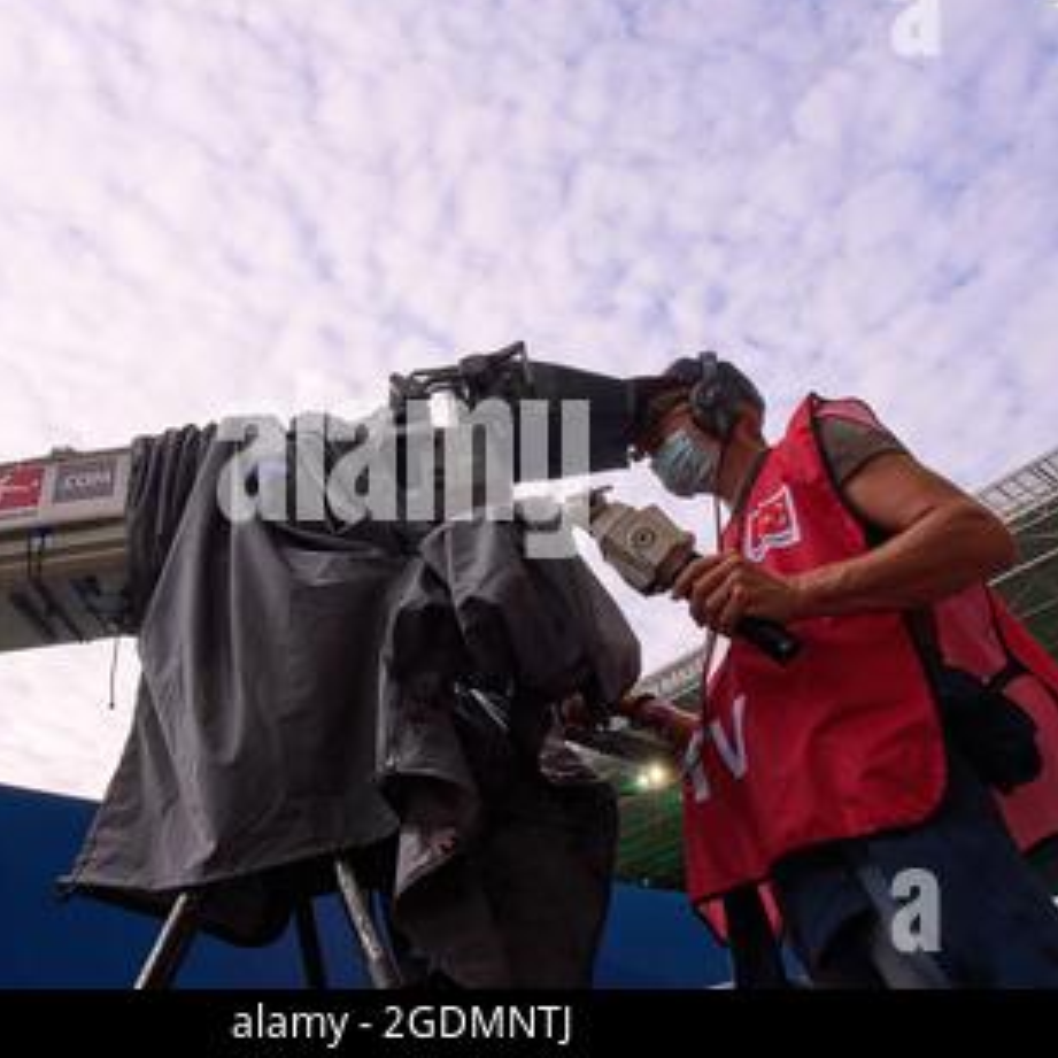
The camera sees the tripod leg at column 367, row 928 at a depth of 200 centimeters.
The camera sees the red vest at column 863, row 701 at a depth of 212 centimeters.
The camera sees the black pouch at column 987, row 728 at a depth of 206 centimeters.
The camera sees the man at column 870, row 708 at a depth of 211 centimeters.
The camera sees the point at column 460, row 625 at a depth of 206 centimeters.
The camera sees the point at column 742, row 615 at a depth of 217 centimeters.
